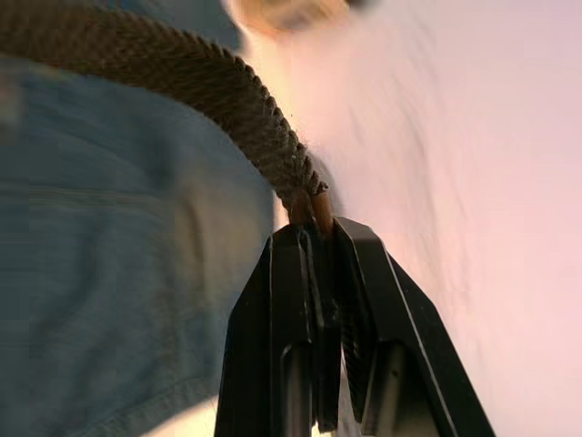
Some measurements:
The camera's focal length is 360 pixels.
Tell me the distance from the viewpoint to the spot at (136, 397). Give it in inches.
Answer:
Depth: 9.7in.
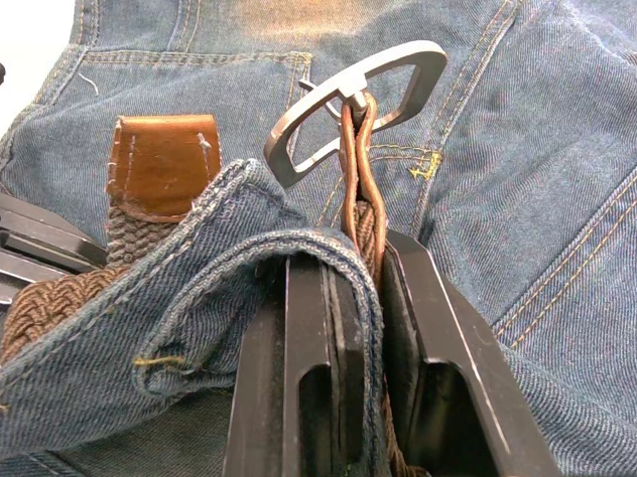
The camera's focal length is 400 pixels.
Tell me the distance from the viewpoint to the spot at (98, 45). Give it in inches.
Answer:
Depth: 10.7in.
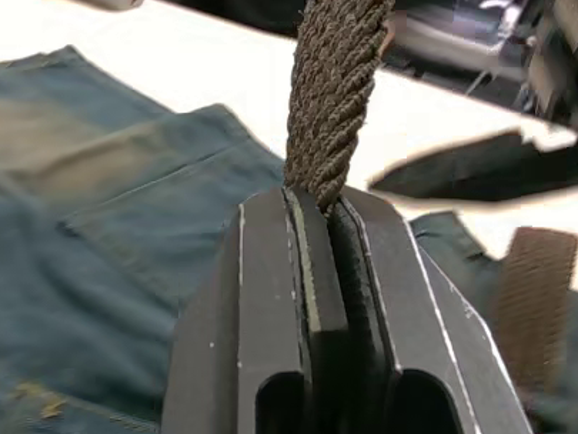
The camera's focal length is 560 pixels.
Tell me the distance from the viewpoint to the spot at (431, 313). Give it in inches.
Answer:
Depth: 2.5in.
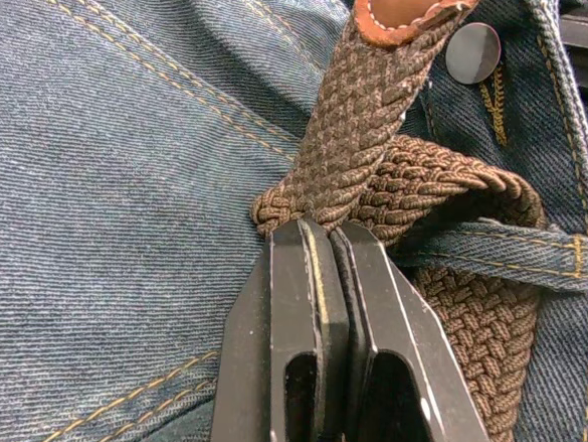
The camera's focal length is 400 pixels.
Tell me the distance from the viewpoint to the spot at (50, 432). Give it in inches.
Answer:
Depth: 3.0in.
